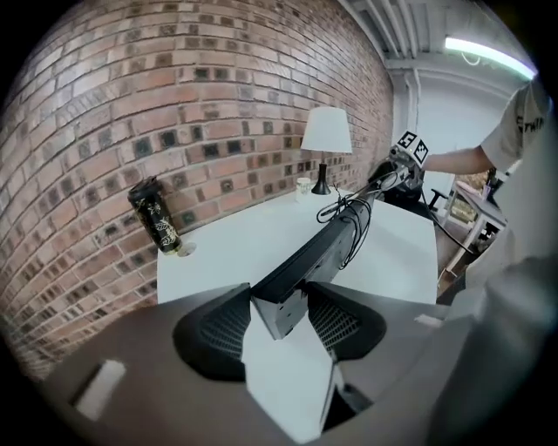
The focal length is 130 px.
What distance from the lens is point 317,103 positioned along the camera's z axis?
0.52 m

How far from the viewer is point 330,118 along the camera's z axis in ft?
1.28

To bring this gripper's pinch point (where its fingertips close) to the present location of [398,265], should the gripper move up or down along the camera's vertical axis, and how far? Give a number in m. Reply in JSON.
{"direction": "down", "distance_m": 0.047}

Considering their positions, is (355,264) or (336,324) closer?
(336,324)

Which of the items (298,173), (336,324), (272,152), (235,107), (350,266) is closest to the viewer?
(336,324)

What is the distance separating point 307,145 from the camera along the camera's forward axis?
1.529 ft

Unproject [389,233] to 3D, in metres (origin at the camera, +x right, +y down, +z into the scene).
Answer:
(0.326, 0.037, 0.320)

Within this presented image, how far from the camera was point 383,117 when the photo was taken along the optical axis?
1.22 metres

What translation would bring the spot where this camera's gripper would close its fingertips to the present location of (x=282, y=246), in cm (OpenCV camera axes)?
(0.3, 0.8, 21.1)

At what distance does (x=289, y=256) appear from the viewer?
0.951ft

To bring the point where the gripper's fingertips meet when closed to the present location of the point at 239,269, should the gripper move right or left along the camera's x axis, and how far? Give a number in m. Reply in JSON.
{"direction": "left", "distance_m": 0.092}

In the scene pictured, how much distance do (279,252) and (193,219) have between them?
30.7 centimetres

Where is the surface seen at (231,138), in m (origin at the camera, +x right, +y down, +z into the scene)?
(-0.152, -0.269, 0.369)

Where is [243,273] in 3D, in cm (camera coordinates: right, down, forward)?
(-7.2, 10.9, 25.6)

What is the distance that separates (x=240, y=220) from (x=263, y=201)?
159mm

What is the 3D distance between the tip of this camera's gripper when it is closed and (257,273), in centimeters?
16.3

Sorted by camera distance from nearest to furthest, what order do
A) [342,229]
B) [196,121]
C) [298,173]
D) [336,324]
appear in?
[336,324], [342,229], [196,121], [298,173]

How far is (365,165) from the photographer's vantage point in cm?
121.4

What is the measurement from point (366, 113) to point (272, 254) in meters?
1.48

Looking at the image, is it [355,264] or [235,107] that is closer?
[355,264]

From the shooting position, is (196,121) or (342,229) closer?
(342,229)

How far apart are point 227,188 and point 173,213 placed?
194 mm

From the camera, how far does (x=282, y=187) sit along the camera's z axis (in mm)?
591

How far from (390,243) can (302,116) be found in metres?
0.61

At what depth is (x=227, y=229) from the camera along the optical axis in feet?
1.29

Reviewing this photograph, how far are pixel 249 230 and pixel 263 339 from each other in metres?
0.28

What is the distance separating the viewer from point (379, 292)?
0.19 m
